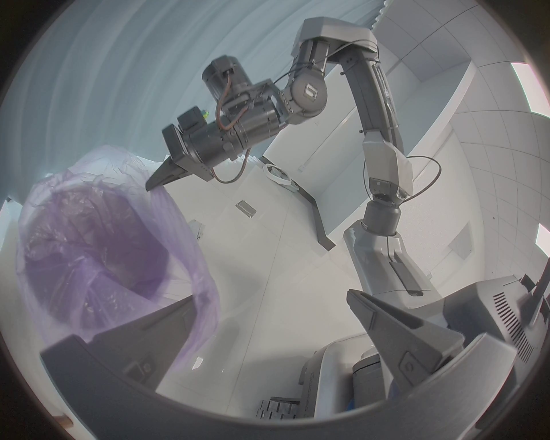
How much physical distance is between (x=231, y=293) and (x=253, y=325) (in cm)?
12.0

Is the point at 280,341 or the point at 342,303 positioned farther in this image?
the point at 342,303

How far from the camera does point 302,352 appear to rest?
1.278ft

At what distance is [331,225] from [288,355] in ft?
3.519

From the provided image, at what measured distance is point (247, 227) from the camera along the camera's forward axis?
0.762 m

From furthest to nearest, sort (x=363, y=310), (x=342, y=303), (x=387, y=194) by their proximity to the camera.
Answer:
(x=342, y=303) > (x=387, y=194) > (x=363, y=310)

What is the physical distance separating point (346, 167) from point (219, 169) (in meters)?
1.700

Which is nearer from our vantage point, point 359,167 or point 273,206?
point 273,206

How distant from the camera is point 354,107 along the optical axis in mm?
1576

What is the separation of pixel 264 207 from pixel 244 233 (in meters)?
0.368

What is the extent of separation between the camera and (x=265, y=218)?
93.6 cm

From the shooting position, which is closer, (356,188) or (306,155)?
(356,188)

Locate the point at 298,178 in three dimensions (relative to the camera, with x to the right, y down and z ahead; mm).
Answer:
(357, -593, 2074)

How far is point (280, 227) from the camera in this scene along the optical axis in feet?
3.223

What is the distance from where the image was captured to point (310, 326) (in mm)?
502

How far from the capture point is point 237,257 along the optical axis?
0.574 metres

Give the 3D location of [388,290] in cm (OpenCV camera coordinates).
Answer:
(17.8, 11.1, 18.2)

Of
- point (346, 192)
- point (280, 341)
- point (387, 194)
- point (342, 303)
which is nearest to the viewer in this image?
point (387, 194)

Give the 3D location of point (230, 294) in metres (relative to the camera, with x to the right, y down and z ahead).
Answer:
(-0.135, 0.236, 0.426)

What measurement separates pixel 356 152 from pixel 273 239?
183.8 cm

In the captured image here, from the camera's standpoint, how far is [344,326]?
0.606 metres

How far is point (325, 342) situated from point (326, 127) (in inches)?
88.09

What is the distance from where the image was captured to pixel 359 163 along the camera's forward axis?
62.46 inches
